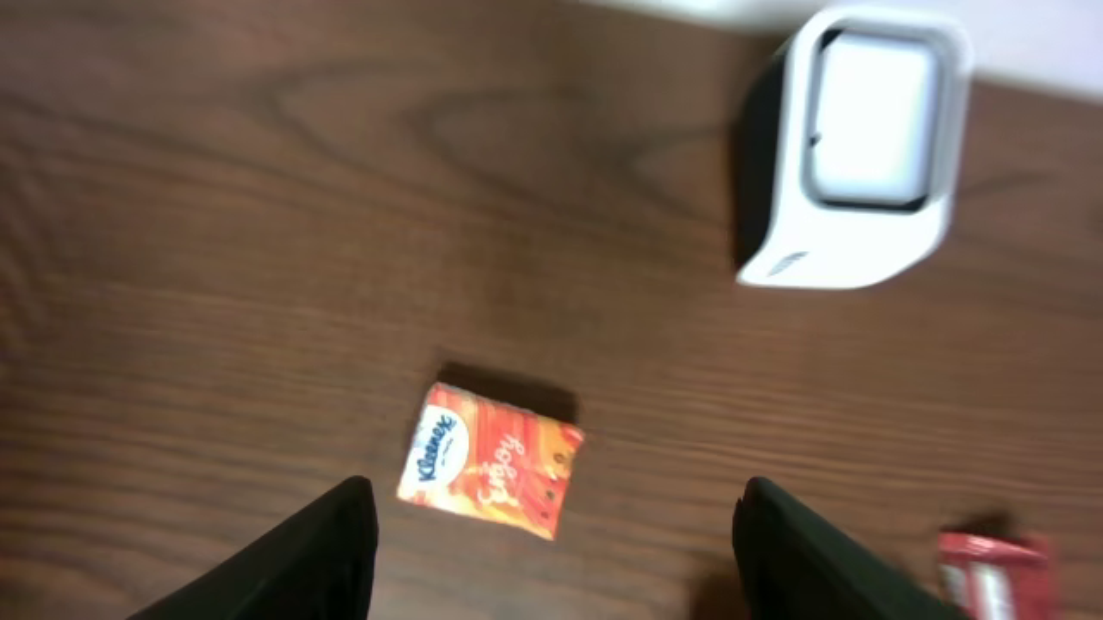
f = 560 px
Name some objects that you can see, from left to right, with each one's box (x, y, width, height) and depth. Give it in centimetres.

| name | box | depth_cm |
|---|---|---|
| orange and white packet | [398, 382, 186, 157] | 24.9 |
| white and black container | [736, 7, 236, 282] | 25.7 |
| red and white box | [939, 532, 117, 88] | 28.5 |

